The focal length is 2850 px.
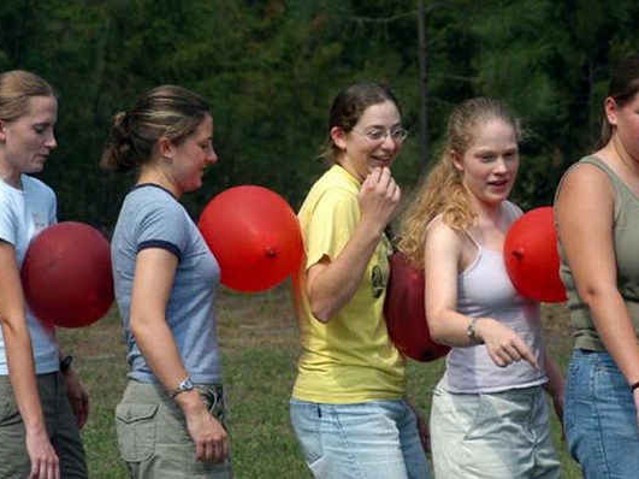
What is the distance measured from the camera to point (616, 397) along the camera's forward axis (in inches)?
289

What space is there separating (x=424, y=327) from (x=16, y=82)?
54.3 inches

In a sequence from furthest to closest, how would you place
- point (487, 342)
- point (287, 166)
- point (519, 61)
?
1. point (287, 166)
2. point (519, 61)
3. point (487, 342)

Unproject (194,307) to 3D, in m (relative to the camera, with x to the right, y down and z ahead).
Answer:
(-0.34, 0.19, 7.79)

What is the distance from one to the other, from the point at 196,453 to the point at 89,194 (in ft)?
94.1

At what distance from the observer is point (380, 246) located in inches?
337

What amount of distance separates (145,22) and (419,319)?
2984cm

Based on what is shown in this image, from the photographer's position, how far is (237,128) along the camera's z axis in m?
37.3

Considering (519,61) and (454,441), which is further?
(519,61)

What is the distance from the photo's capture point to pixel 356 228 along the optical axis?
7.93 m

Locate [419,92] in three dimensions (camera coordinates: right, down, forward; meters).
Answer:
(1.14, -1.69, 32.65)

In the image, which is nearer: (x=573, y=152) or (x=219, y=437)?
(x=219, y=437)

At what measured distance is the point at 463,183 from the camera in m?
8.46

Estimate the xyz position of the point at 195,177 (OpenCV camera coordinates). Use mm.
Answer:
(-350, -175, 8053)

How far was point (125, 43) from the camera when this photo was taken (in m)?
37.6

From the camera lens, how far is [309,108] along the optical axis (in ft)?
119

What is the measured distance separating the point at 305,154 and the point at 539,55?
4839mm

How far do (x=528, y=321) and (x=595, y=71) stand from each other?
26690mm

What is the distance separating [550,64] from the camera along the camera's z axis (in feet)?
112

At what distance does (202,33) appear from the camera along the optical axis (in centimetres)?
3960

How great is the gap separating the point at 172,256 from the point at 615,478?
4.31ft

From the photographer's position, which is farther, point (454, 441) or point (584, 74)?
point (584, 74)

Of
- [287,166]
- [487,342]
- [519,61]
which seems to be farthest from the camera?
[287,166]
